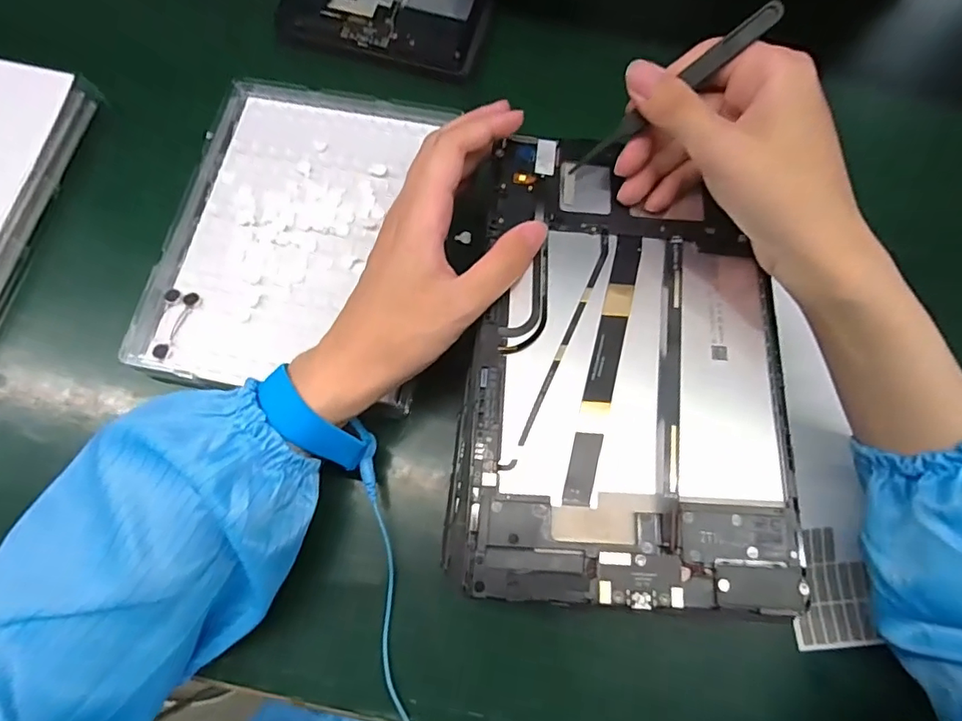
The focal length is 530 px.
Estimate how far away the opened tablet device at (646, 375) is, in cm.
25.7
